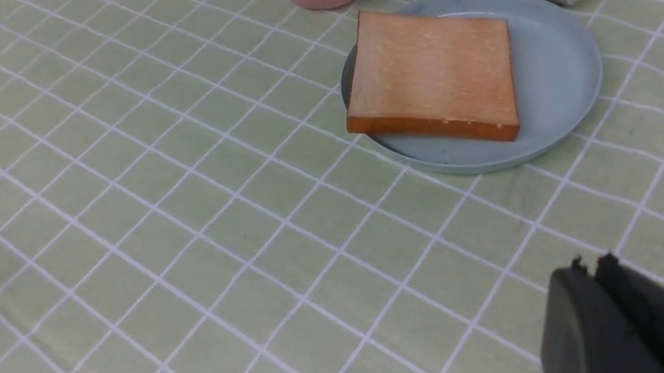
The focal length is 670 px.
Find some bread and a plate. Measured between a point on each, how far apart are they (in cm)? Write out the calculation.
Bread: pixel (434, 85), depth ≈ 47.1 cm
Plate: pixel (555, 53), depth ≈ 50.5 cm
Gap across the image ≈ 10.0 cm
Depth gap = 50.5 - 47.1 = 3.4 cm
Distance = √(gap across the image² + depth gap²) = √(10.0² + 3.4²) = 10.6 cm
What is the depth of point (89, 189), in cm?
52.2
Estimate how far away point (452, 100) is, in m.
0.460
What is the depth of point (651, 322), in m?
0.091
